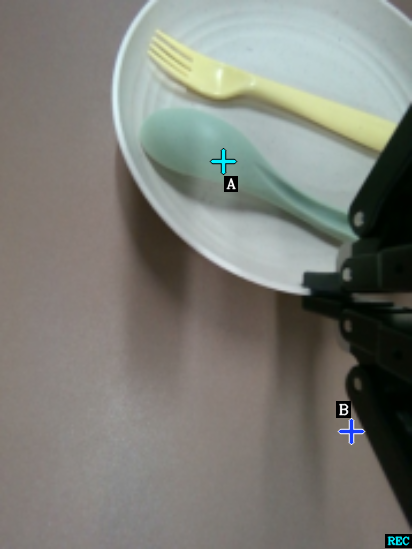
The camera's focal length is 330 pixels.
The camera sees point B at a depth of 188 mm.
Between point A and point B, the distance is 166 mm.
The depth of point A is 169 mm.
